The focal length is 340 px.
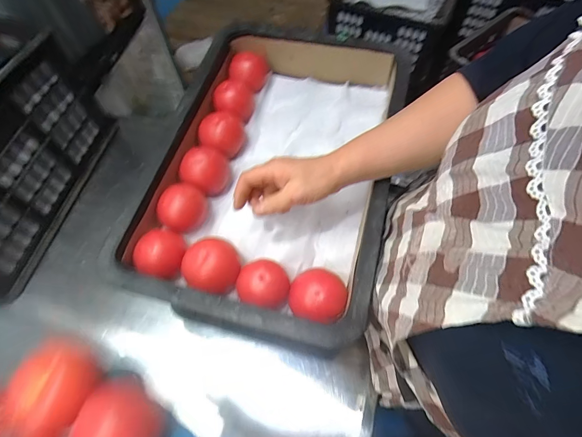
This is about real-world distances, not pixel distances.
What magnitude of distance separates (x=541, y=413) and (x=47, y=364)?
13.71 inches

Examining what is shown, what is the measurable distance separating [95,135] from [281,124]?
1.717 ft

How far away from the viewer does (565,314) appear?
16.4 centimetres

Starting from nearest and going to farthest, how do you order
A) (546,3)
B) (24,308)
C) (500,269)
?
(500,269), (24,308), (546,3)

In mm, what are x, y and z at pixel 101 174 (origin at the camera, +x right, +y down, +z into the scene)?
(-479, -111, 847)

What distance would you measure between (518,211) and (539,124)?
2.30 inches

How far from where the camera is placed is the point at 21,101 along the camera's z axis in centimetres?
63.9

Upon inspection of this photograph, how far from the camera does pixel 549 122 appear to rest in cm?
21.4

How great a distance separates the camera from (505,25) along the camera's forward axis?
3.143 feet

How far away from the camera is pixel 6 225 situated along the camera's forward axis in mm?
633

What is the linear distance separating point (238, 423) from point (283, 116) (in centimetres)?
63.3

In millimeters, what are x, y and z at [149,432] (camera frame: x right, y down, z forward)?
(-118, 178, 279)

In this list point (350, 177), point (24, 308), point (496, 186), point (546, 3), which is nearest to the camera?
point (496, 186)

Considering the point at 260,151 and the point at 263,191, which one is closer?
the point at 263,191

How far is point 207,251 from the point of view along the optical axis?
1.407ft

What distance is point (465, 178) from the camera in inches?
10.80

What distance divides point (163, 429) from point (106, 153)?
2.533 ft

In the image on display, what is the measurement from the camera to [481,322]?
0.20 meters

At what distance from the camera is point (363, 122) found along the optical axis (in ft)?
1.96

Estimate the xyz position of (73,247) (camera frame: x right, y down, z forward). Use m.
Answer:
(-0.486, 0.064, 0.751)

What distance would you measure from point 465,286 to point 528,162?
8.9 cm

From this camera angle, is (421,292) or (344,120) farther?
(344,120)

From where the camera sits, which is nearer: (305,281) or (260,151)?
(305,281)
